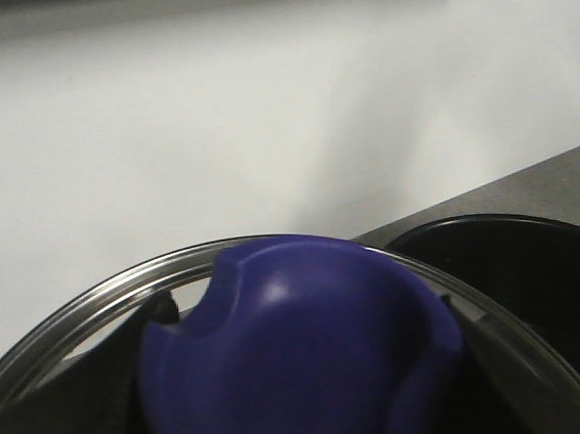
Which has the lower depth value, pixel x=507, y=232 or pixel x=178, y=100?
pixel x=507, y=232
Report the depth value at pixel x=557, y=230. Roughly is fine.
around 32 cm
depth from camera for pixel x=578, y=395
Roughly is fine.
around 16 cm
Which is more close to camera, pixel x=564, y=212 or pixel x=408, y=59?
pixel x=408, y=59
